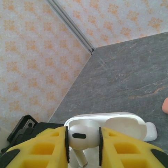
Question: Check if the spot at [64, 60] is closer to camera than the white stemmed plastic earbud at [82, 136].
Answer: no

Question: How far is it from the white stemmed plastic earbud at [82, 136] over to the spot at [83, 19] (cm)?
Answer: 77.5cm

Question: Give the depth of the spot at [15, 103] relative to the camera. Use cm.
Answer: 66.2cm

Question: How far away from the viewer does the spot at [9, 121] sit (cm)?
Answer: 65.0cm

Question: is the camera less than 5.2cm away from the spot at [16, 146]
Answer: no

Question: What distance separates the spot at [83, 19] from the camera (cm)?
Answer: 75.1cm

